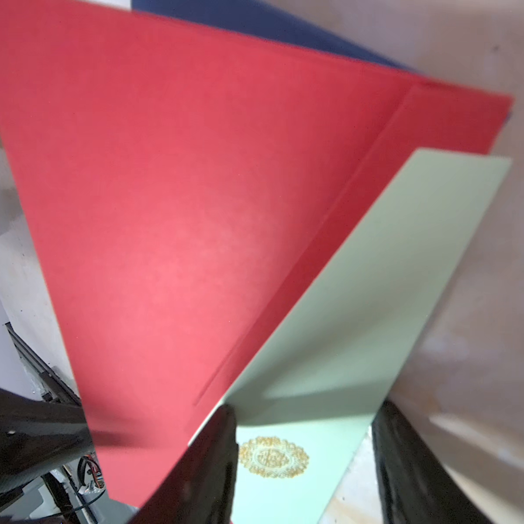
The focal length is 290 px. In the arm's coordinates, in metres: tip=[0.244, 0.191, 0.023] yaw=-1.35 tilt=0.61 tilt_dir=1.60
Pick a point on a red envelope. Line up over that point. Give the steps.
Red envelope: at (207, 151)
Spot straight below the gripper: (309, 416)
Error right in the picture ~ -0.020 m
Error up in the picture ~ 0.077 m
Picture right, in the arm's axes = (cos(yaw), sin(yaw)) = (cos(-1.35), sin(-1.35)) = (0.219, -0.976)
Picture up, in the arm's axes = (-sin(yaw), cos(yaw)) = (0.976, 0.219)
Move = error right * picture right + error up * picture up = -0.020 * (0.219, -0.976) + 0.077 * (0.976, 0.219) = (0.071, 0.036) m
New position = tip + move = (0.244, 0.191) + (0.071, 0.036) = (0.315, 0.227) m
Length of the move = sqrt(0.071**2 + 0.036**2) = 0.080 m
Already lined up (within 0.02 m)? 0.080 >= 0.02, so no
